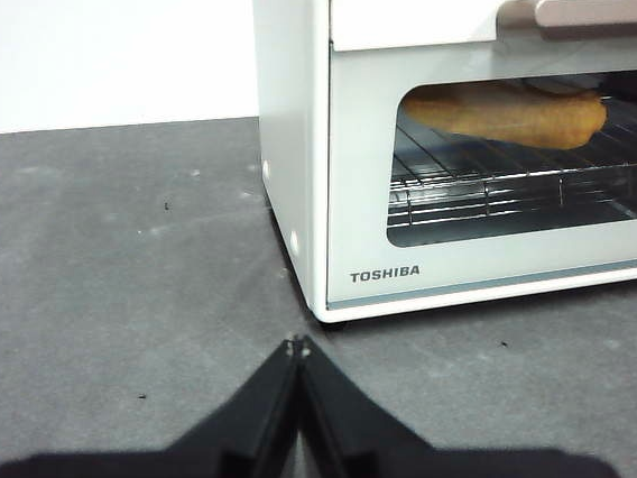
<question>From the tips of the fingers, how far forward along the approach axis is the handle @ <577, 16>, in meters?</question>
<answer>0.115m.</answer>
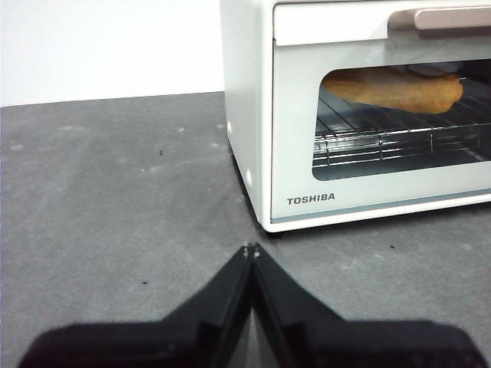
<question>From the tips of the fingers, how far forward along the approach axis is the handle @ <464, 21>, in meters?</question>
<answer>0.117m.</answer>
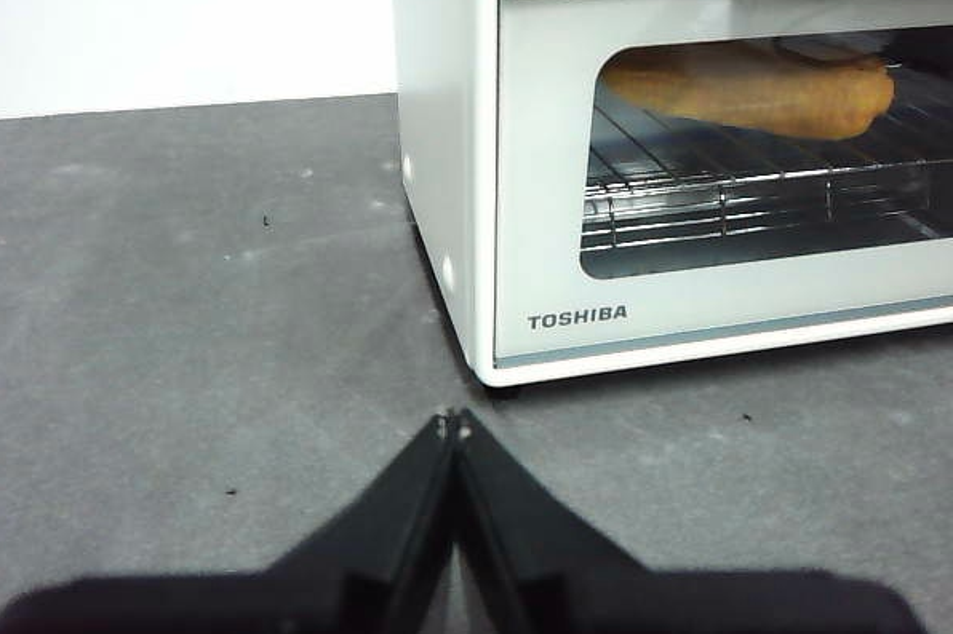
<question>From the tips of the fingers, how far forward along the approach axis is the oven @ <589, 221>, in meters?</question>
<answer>0.155m.</answer>
